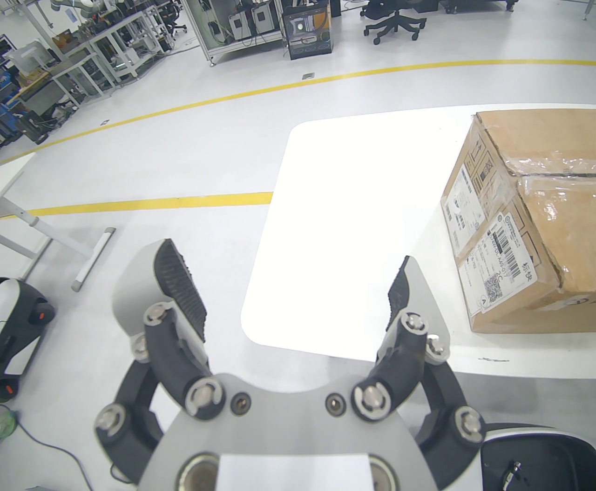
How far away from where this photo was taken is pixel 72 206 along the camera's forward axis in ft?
6.196

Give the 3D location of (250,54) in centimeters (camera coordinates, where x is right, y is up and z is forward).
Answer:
(-51.4, 259.7, 285.1)

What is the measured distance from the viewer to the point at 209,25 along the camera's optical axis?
2.596m

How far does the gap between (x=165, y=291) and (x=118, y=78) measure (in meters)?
5.236

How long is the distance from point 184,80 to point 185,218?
2.641 m

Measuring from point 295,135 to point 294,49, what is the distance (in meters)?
2.624

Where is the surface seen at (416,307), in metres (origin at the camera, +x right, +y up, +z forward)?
(0.053, -0.024, 0.090)

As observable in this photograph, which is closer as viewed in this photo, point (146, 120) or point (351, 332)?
point (351, 332)

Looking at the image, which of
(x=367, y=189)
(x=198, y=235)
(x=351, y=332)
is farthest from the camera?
(x=198, y=235)

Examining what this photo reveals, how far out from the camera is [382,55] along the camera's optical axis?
2.065m

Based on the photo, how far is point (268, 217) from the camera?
1.555ft

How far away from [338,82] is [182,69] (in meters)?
2.684

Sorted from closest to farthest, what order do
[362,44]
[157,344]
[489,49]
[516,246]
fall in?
[157,344] → [516,246] → [489,49] → [362,44]

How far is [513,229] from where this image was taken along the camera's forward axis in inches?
7.89

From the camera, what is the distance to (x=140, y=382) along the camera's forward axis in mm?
77

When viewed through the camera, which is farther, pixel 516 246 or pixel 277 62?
pixel 277 62

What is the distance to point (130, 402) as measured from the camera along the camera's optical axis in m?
0.072

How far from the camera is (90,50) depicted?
121.89 inches

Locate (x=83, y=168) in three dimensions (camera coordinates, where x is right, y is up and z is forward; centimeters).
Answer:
(-221.3, 86.4, 225.1)

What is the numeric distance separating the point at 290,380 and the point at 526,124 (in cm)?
93.1

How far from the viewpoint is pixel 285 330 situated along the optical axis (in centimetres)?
34.8

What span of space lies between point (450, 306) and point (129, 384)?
0.374 metres
